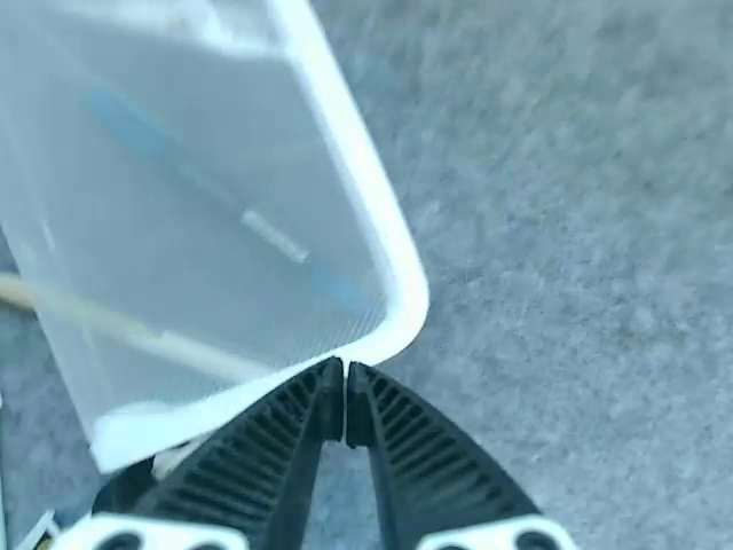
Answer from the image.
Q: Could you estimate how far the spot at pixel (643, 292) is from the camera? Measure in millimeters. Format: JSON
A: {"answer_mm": 183}
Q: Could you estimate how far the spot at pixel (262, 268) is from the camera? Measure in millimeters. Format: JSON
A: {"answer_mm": 195}
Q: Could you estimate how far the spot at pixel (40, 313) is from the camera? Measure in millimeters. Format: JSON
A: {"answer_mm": 200}
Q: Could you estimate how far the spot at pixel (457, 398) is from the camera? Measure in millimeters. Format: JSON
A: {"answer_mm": 188}
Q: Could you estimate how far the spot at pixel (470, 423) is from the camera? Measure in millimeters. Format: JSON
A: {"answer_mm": 187}
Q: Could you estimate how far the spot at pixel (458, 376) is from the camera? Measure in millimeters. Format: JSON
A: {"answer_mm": 188}
